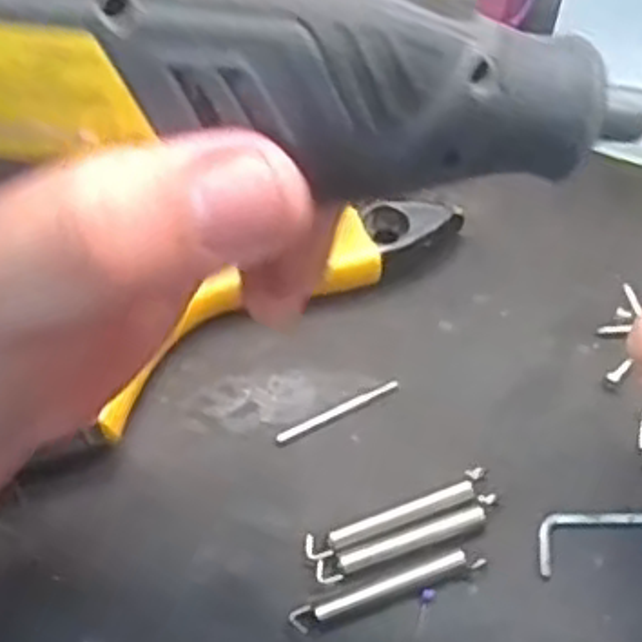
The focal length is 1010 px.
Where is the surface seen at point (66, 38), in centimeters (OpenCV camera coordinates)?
(-3.7, -4.0, 15.5)

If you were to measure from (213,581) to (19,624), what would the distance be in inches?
2.39

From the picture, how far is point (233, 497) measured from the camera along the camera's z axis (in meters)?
0.327

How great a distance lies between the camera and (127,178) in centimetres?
15.9

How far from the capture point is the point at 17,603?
0.308m

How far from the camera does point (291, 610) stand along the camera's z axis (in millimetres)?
308

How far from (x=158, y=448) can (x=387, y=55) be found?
200 millimetres

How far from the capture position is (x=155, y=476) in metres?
0.332

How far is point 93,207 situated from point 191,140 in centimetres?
1.9

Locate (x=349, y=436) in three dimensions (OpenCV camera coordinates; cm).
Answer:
(0.9, 3.9, 33.6)

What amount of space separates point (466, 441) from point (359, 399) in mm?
39

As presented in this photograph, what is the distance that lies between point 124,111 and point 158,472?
191 millimetres

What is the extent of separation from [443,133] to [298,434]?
176mm

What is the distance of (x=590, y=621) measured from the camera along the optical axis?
1.004 ft

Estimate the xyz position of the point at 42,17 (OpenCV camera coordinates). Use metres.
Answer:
(-0.040, -0.043, 0.154)

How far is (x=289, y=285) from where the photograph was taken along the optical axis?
0.674 ft

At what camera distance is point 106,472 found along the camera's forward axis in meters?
0.334

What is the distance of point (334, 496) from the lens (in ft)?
1.060
